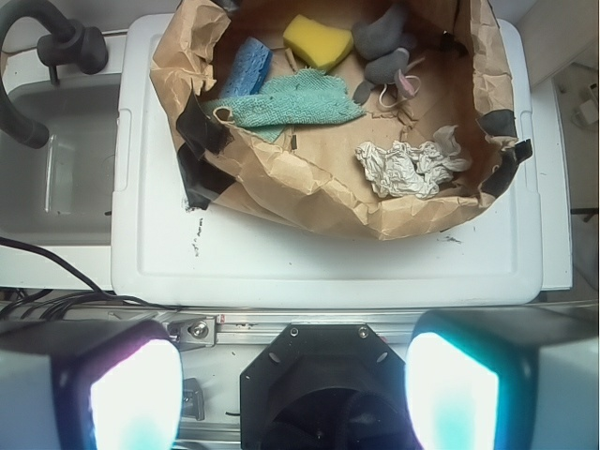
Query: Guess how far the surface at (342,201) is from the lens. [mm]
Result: About 186 millimeters
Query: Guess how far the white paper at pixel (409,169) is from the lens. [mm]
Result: About 254 millimeters
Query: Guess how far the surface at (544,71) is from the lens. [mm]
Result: About 276 millimeters
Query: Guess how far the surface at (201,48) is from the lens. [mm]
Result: About 210 millimeters
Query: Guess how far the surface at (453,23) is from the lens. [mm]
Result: About 231 millimeters
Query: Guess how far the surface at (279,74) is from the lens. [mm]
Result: About 298 millimeters
